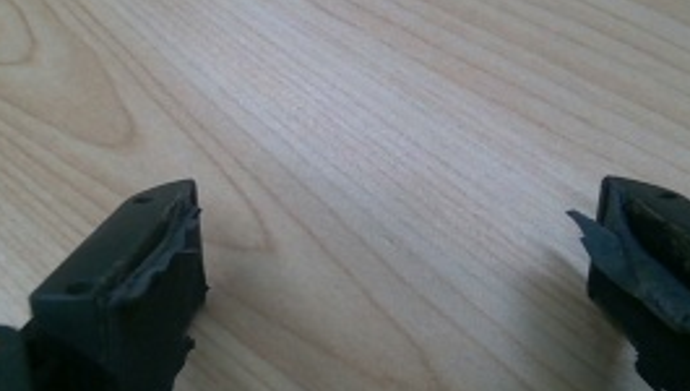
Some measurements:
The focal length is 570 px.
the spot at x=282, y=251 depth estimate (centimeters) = 10.9
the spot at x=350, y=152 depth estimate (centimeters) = 11.9
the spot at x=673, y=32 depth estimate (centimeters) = 13.5
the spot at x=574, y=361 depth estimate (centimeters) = 9.9
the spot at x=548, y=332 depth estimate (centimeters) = 10.2
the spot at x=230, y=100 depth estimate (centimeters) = 12.5
